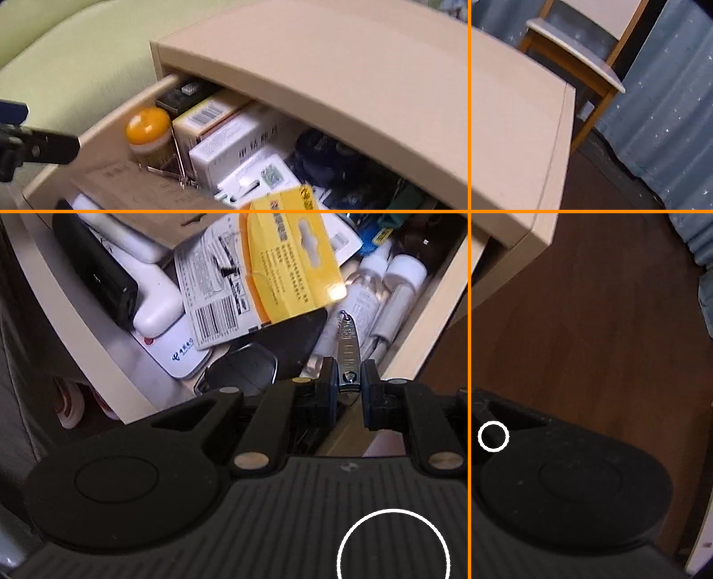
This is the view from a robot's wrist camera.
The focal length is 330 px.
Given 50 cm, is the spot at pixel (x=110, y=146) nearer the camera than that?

yes

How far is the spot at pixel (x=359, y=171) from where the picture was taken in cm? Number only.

27.3

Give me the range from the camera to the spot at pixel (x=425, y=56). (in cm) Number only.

23.5

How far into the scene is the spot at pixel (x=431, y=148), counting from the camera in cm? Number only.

18.3

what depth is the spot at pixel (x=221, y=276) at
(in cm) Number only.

20.9

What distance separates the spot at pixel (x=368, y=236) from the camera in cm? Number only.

26.6

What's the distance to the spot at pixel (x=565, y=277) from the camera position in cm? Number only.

80.1

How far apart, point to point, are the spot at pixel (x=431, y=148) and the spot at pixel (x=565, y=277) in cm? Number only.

82.5

